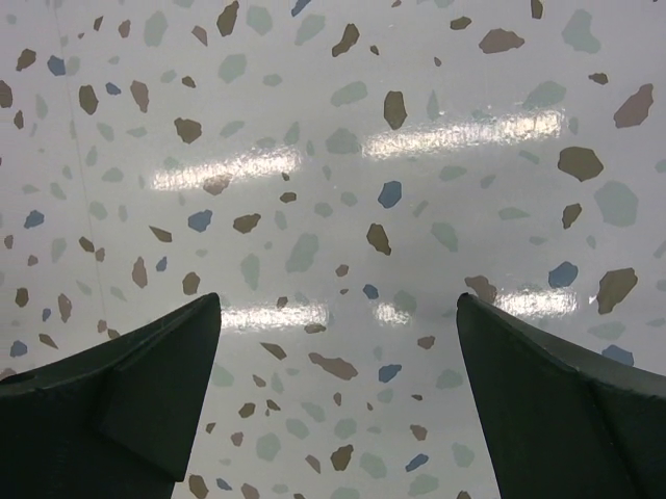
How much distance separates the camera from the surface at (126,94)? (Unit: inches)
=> Roughly 10.2 inches from the viewpoint.
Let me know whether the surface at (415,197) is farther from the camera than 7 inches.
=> Yes.
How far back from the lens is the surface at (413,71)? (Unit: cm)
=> Roughly 21.7 centimetres from the viewpoint.
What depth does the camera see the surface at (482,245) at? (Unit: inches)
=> Estimated at 8.7 inches.
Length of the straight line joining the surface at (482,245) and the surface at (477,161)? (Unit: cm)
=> About 4.5 centimetres, straight-line.
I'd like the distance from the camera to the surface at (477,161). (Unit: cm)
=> 21.5 centimetres from the camera.
